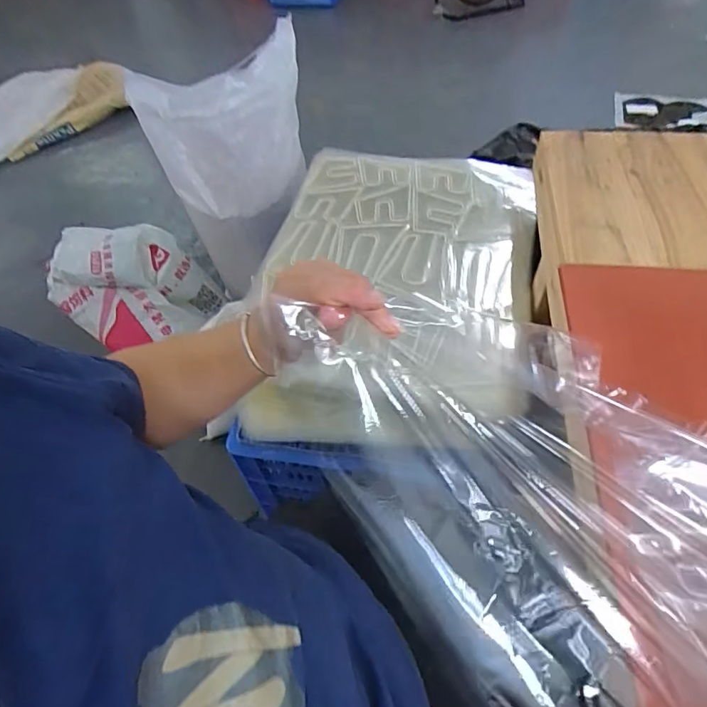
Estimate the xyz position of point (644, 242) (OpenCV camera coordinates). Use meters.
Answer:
(0.384, -0.147, 0.630)

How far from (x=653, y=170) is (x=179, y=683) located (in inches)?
32.96

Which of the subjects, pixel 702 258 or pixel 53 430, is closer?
pixel 53 430

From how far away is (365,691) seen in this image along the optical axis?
356mm

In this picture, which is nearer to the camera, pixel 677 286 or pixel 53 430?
pixel 53 430

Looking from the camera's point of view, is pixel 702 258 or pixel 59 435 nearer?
pixel 59 435

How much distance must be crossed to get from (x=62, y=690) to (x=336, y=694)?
19.3cm

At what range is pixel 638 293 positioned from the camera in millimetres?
584

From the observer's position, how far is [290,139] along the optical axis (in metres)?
1.093

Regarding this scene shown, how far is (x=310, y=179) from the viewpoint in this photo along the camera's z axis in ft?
3.334

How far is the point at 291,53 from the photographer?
1011 millimetres

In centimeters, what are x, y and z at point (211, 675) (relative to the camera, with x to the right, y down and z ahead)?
(-6.8, 15.4, 23.7)

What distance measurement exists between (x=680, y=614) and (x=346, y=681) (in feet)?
0.830

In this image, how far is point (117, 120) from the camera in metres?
2.436

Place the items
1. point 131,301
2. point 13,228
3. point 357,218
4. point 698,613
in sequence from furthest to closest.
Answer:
point 13,228
point 131,301
point 357,218
point 698,613

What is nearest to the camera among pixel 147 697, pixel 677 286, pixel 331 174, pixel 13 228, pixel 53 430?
pixel 147 697

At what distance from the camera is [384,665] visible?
1.246ft

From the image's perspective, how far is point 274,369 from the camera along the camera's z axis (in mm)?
384

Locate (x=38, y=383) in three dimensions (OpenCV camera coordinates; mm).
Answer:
(-162, 15, 252)

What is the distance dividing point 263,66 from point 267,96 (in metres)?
0.056

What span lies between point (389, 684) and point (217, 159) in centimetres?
108.4

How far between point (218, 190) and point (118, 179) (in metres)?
1.526

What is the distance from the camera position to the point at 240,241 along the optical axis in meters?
1.255
